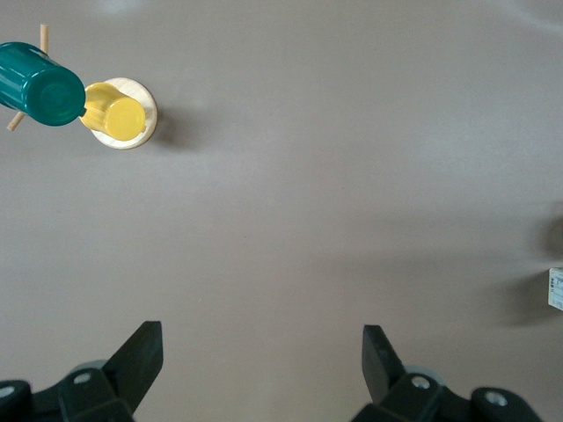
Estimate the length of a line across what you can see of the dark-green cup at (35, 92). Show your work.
Real size ~ 6.4 cm
Opposite edges: (25, 113), (51, 60)
Size in pixels = sqrt((51 - 25)**2 + (113 - 60)**2) = 59 px
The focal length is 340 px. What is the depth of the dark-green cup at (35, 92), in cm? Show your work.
Distance from the camera = focal length * real size / size in pixels = 340 * 6.4 / 59 = 36.9 cm
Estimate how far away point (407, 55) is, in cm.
61.6
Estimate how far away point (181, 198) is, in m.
0.658
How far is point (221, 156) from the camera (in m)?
0.647
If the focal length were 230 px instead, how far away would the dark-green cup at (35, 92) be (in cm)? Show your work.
Distance from the camera = focal length * real size / size in pixels = 230 * 6.4 / 59 = 24.9 cm
